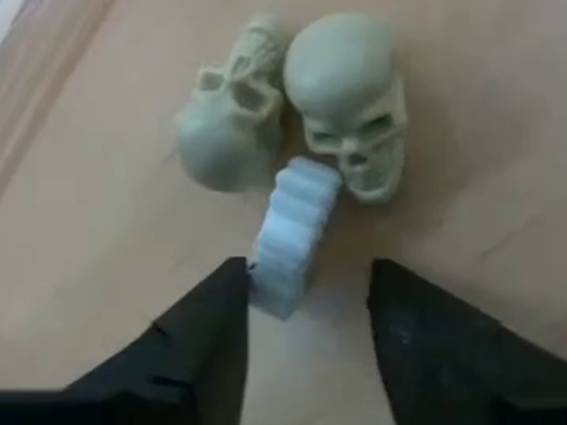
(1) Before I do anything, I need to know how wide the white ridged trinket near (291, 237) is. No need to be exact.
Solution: about 1 cm
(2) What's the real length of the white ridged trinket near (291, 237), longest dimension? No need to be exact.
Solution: about 3 cm
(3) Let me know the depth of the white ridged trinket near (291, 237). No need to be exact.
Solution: about 10 cm
